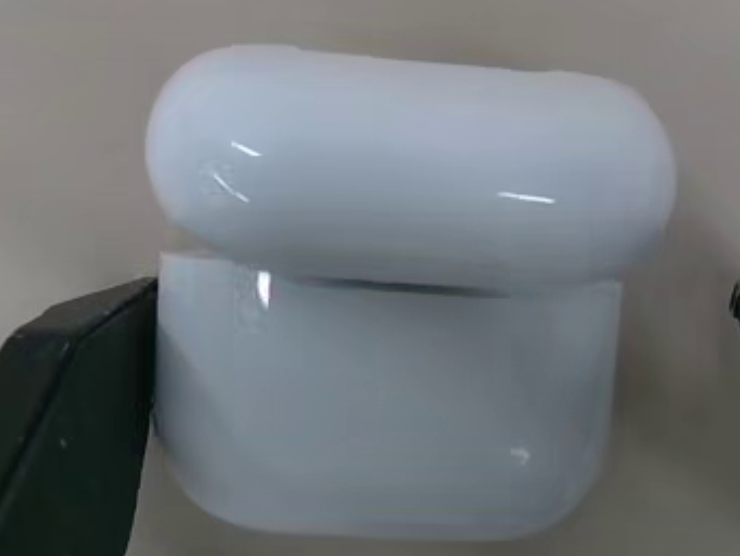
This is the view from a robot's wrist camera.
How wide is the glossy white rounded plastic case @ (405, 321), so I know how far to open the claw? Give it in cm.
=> Somewhere near 4.8 centimetres.
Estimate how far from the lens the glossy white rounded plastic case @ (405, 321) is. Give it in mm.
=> 86 millimetres.
